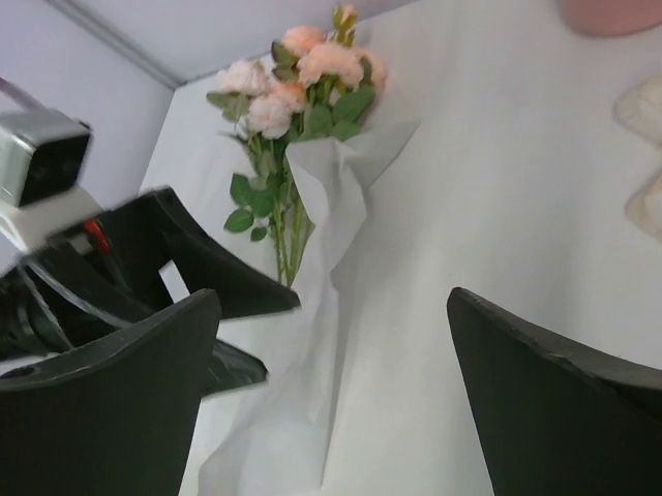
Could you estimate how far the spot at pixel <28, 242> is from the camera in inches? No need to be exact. 8 inches.
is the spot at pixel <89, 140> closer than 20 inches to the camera Yes.
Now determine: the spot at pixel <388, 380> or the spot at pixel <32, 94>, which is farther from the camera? The spot at pixel <32, 94>.
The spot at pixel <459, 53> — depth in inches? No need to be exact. 18 inches.
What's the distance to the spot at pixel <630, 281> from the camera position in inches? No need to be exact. 12 inches.
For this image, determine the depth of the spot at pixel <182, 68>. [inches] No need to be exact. 33 inches.
